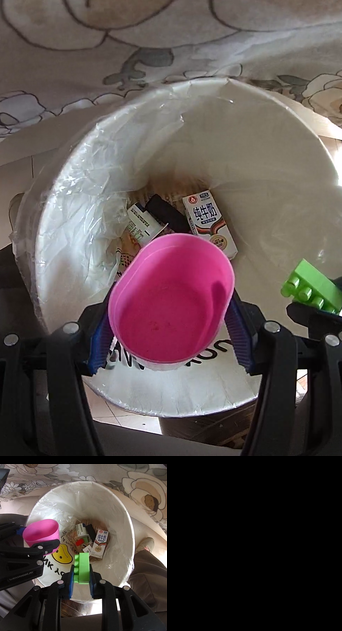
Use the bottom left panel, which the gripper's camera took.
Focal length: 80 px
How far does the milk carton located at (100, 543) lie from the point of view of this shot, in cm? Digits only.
31.8
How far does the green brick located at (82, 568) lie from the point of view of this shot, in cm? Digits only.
10.3
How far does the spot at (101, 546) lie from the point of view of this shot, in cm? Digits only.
31.0
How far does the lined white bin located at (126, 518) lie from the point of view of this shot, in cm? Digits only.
10.3
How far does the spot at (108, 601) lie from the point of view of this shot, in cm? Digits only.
4.9
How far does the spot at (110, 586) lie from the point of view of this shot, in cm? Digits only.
6.8
